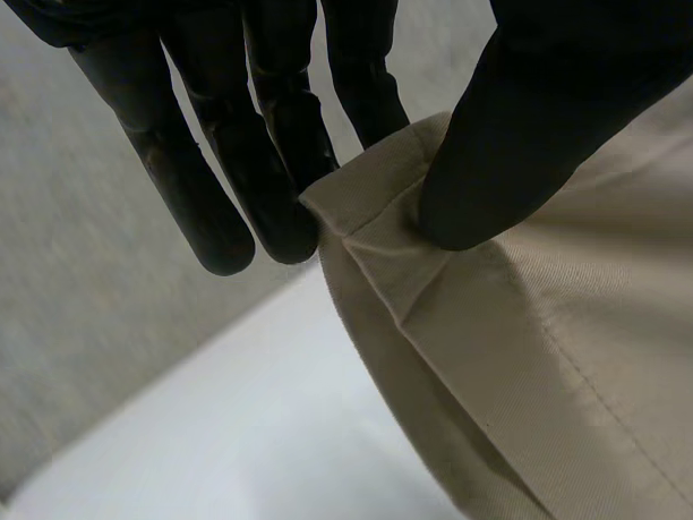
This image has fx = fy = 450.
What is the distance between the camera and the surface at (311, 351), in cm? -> 51.6 cm.
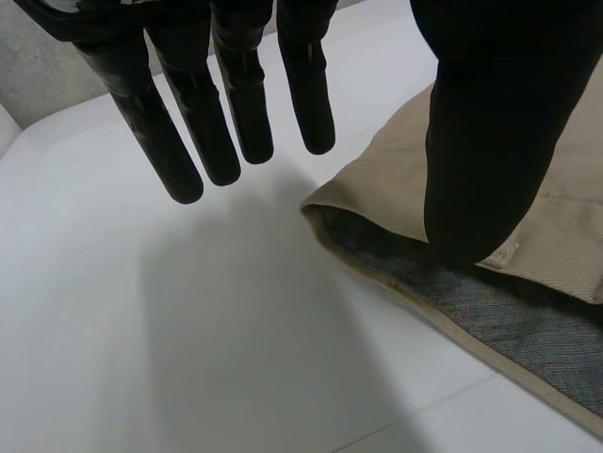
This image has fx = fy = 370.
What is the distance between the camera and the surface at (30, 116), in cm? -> 50.1 cm.
